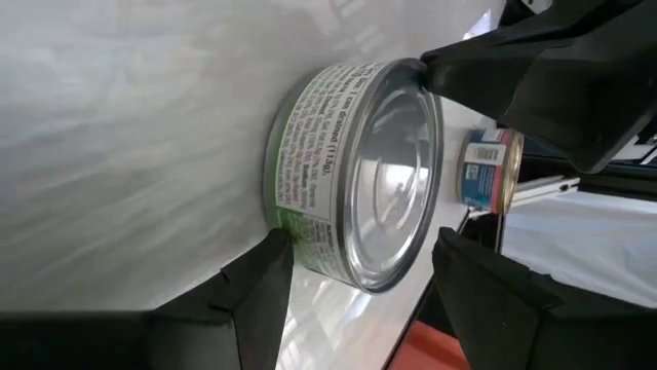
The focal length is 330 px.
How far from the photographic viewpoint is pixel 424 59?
0.507 feet

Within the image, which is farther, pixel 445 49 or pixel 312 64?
pixel 445 49

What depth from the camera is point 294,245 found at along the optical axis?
11.4 centimetres

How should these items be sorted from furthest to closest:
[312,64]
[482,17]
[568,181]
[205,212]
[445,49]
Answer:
[568,181] > [482,17] > [445,49] > [312,64] > [205,212]

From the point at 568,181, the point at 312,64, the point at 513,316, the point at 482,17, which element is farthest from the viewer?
the point at 568,181

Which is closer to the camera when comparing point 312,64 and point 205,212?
point 205,212

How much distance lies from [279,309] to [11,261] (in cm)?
5.6

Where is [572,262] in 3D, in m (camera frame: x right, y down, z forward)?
(1.566, 0.483, 2.137)

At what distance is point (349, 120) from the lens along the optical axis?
0.10m

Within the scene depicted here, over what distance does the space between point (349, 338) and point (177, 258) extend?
12.6cm

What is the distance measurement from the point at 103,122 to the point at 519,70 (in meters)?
0.15

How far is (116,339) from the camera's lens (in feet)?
0.12

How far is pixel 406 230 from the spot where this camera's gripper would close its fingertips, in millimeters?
41

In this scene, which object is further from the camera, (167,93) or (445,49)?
(445,49)

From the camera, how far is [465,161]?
1.011 feet

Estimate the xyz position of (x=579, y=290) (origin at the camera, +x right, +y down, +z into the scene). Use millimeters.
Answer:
(49, 20, 65)

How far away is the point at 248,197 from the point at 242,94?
0.100 feet

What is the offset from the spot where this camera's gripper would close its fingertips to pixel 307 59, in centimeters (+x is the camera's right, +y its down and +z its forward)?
(-1.9, -6.5, 0.8)

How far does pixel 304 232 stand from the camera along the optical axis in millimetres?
108

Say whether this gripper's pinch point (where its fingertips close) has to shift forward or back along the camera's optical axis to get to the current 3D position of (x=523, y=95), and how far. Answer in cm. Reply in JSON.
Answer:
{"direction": "forward", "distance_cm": 4.1}

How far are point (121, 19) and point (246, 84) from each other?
0.03 m

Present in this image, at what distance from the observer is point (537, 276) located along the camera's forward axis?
0.07 metres

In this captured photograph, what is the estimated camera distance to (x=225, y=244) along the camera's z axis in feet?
0.32

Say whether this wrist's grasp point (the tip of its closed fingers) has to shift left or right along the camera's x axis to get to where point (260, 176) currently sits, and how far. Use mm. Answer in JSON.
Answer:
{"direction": "left", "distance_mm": 33}

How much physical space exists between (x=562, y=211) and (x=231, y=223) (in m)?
2.61

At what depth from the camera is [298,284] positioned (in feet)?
0.43

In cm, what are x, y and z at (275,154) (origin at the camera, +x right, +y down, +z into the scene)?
(-1.8, -1.1, 10.6)
